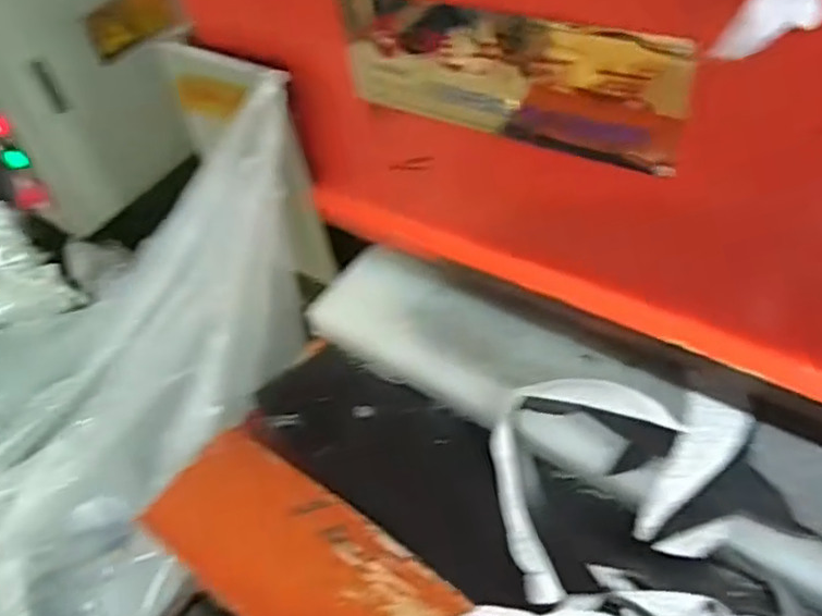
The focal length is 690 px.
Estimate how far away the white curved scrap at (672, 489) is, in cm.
56.2
